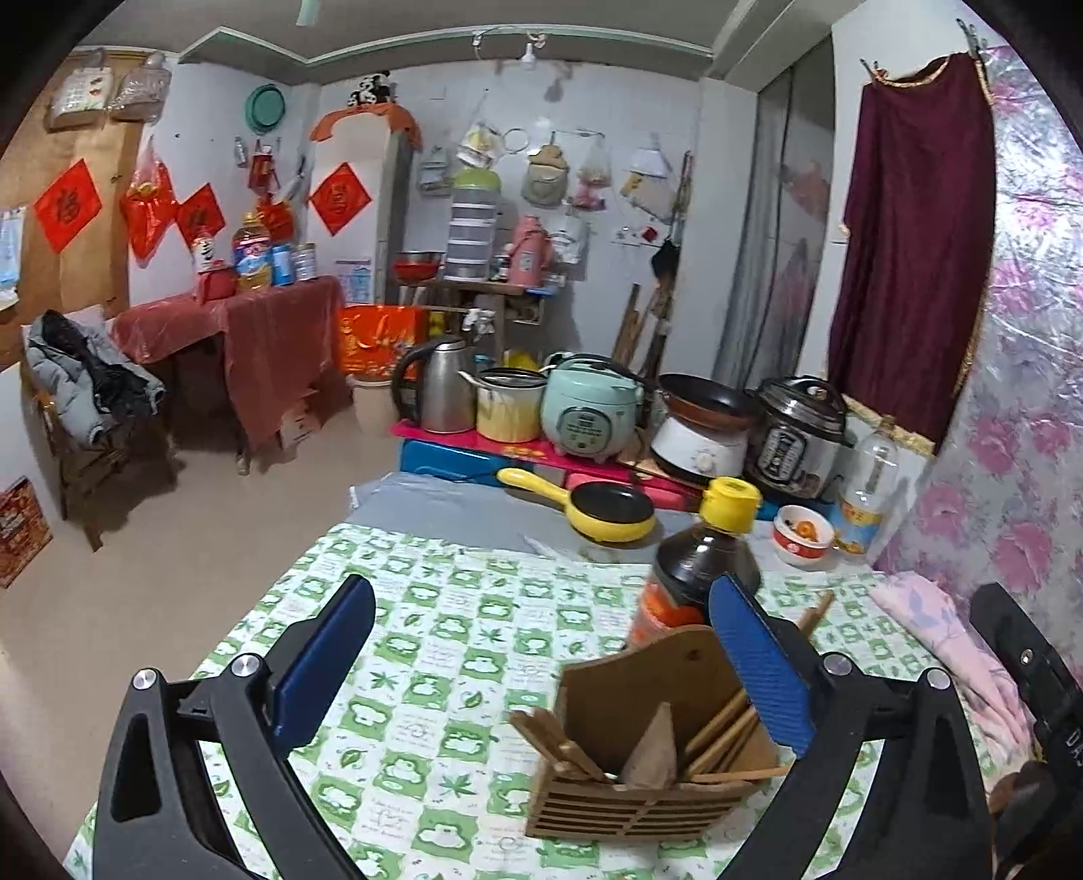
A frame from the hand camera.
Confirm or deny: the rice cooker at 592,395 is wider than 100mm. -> Yes.
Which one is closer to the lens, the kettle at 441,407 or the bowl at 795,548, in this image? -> The bowl.
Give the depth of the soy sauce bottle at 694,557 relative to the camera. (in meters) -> 0.234m.
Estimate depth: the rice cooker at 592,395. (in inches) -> 34.4in.
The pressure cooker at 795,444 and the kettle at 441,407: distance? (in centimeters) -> 82.8cm.
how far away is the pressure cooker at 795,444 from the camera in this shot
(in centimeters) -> 80.7cm.
